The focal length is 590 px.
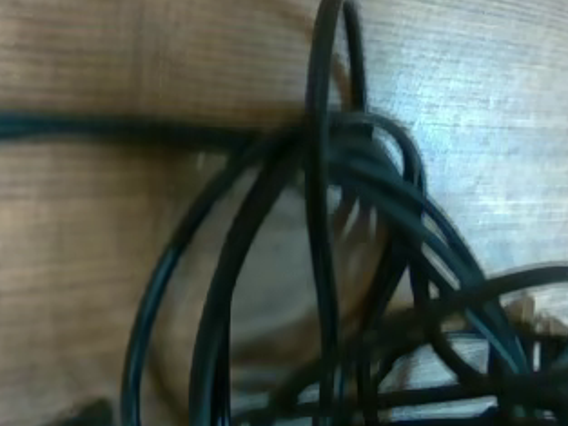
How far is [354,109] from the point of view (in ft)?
0.44

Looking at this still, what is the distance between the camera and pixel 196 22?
113mm

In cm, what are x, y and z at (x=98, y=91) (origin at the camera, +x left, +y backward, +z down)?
(3.3, -10.7, -2.2)

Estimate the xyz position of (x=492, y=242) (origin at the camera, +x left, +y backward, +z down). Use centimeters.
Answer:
(-6.2, -17.2, 0.9)

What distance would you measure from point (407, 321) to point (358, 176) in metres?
0.04

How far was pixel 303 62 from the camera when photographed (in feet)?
0.41

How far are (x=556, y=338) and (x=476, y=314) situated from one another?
2.06 inches

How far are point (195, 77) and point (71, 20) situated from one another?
0.95 inches

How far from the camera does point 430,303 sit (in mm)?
148

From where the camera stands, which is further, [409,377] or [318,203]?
[409,377]

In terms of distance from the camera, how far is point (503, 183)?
0.555ft

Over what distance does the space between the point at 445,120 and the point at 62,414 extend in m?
0.11

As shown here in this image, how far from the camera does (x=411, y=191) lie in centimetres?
13.8

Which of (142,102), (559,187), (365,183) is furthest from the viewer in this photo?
(559,187)

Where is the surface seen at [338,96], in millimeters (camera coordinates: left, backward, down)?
(-12, -133, -26)

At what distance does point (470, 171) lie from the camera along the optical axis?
161mm

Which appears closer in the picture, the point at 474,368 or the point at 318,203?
the point at 318,203

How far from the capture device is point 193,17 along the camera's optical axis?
112 mm

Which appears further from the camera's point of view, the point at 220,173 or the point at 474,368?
the point at 474,368

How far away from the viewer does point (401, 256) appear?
149 millimetres

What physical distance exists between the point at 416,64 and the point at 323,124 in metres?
0.04

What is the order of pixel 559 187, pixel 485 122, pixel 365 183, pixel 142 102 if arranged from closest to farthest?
pixel 142 102 → pixel 365 183 → pixel 485 122 → pixel 559 187
